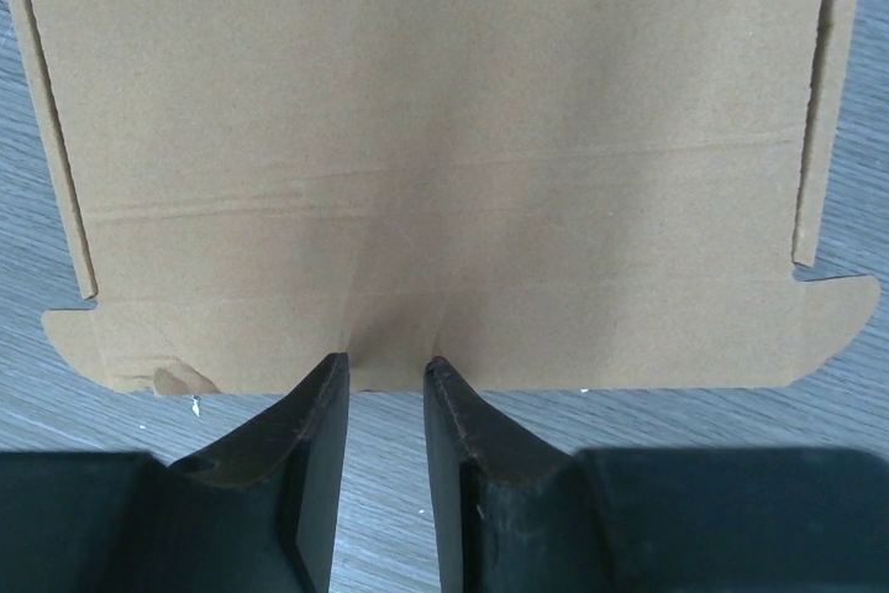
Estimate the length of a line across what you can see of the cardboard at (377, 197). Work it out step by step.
Physical size: about 21.5 cm
Edge pixels: (58, 197), (822, 197)
Size in the image = 822 - 58 = 764 px
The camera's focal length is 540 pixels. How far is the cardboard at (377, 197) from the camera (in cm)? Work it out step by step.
Distance = focal length * physical size / size in the image = 540 * 21.5 / 764 = 15.2 cm
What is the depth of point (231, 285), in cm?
16.6
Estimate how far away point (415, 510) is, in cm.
20.6
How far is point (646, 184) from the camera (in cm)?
14.1
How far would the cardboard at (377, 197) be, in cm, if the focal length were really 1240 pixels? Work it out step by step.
Distance = focal length * physical size / size in the image = 1240 * 21.5 / 764 = 34.9 cm
